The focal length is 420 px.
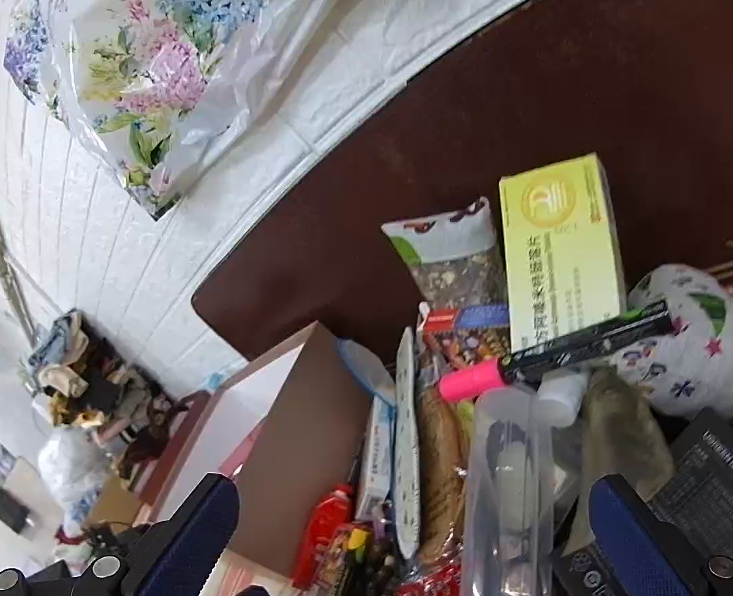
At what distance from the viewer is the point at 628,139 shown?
220 millimetres

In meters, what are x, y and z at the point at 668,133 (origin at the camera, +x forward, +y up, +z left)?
(0.202, 0.113, -0.184)

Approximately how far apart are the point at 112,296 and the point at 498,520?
0.858m

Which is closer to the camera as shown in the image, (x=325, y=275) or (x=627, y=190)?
(x=627, y=190)

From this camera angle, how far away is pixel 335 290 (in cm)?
44.9

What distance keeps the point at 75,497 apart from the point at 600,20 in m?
1.755

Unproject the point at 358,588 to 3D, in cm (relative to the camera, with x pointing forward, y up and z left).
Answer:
(27.5, -22.6, 1.2)

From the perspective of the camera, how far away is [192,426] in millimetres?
835

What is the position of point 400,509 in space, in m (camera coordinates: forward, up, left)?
(0.279, -0.153, -0.022)

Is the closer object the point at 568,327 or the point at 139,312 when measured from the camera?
the point at 568,327

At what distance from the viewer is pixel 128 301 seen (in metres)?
0.756

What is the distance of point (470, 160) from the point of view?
0.287m

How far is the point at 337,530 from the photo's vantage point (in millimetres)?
337

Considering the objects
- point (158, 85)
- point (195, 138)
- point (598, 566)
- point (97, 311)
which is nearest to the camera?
point (598, 566)

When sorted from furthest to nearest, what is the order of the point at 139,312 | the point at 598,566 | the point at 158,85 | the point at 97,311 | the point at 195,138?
the point at 97,311 → the point at 139,312 → the point at 195,138 → the point at 158,85 → the point at 598,566

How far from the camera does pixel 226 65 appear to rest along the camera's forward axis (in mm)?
296

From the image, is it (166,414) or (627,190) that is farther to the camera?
(166,414)

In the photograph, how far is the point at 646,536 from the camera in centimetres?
6.1

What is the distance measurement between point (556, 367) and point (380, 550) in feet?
0.664

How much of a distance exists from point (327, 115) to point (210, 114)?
0.371 ft

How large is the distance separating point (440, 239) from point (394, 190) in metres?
0.076

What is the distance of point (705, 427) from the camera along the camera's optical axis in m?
0.127

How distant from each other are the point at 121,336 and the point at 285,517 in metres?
0.782
